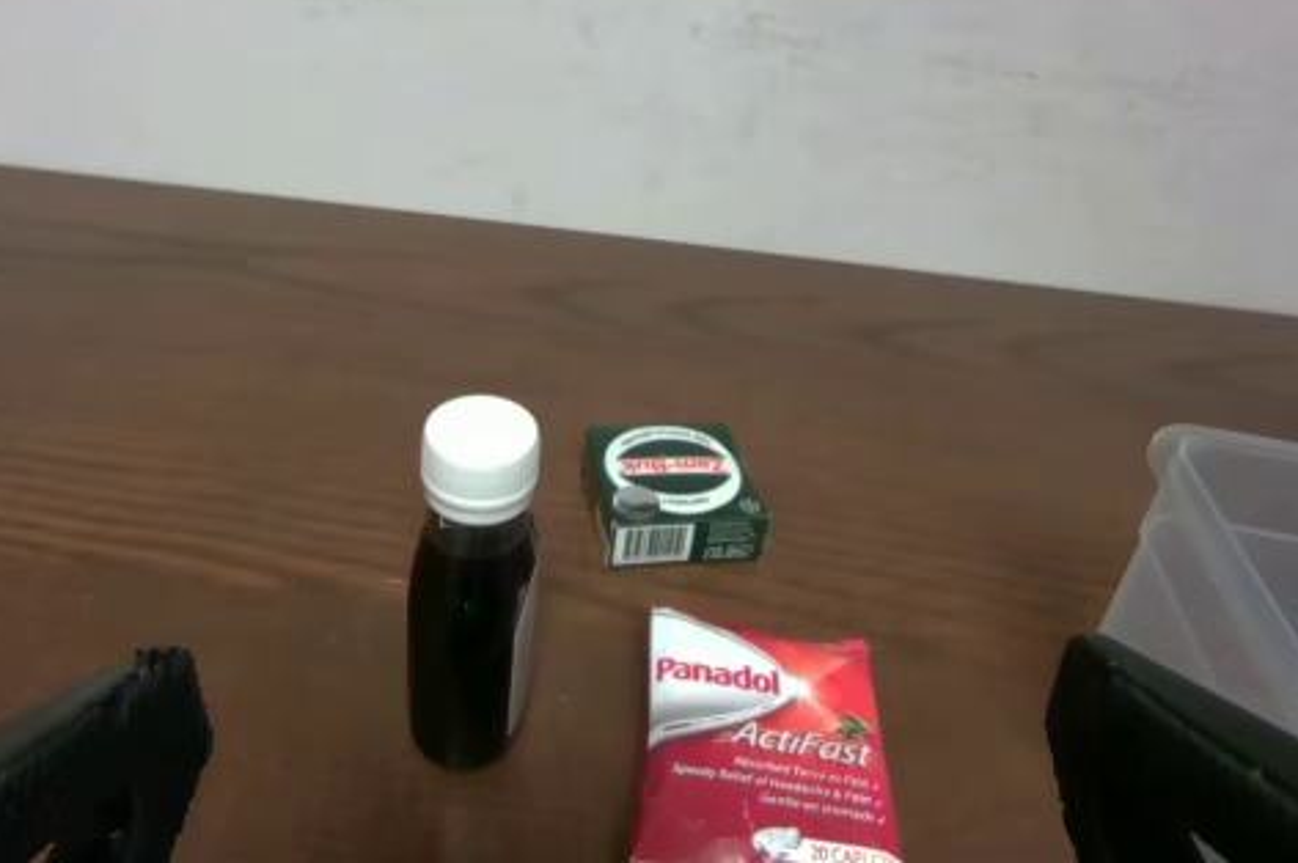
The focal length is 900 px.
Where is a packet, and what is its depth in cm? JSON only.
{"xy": [768, 792], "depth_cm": 23.4}
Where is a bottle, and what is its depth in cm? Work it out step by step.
Location: (474, 575)
Opposite edges: (409, 577), (535, 587)
Apparent size = sqrt((535 - 409)^2 + (587 - 577)^2) = 126 px
Real size: about 3.4 cm
Depth = focal length * real size / apparent size = 900 * 3.4 / 126 = 24.3 cm
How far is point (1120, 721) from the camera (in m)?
0.082
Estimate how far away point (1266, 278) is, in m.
0.596
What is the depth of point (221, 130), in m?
0.594
